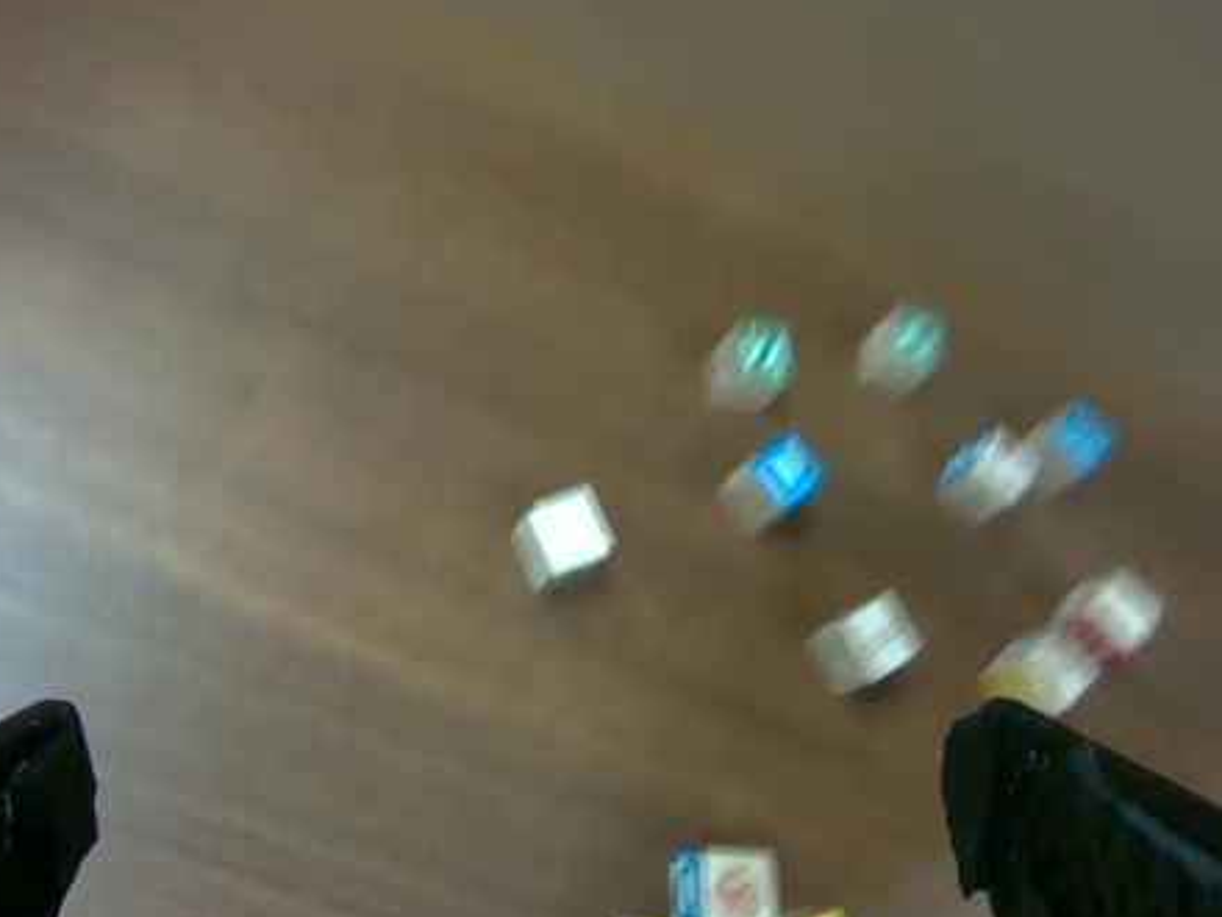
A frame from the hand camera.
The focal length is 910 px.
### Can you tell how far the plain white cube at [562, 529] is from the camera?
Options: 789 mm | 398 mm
398 mm

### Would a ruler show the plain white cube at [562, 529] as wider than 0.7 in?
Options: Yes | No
Yes

